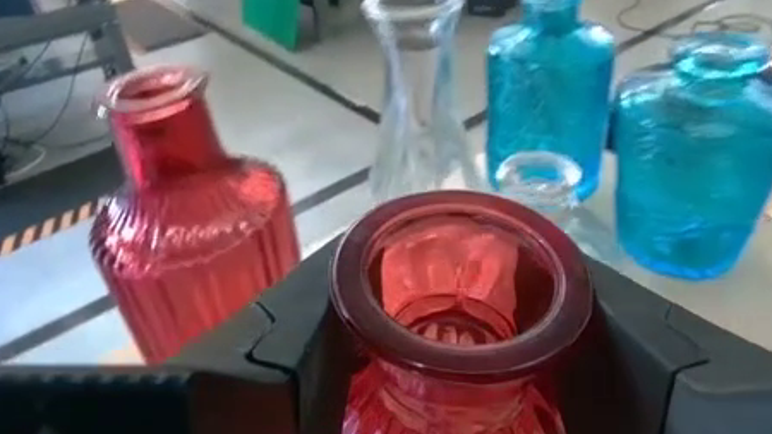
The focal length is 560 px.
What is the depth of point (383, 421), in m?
0.084
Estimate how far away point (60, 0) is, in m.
3.180
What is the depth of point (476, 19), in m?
3.581
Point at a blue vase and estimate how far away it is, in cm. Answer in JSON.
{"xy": [711, 120], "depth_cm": 20.6}
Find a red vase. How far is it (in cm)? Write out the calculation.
Location: (191, 229)
Edges: (92, 243), (256, 161)
Size in the image = √((256 − 92)² + (243 − 161)²) = 183 px
True size ≈ 5.2 cm
Distance from the camera = focal length × true size ÷ size in the image = 560 × 5.2 ÷ 183 = 15.9 cm
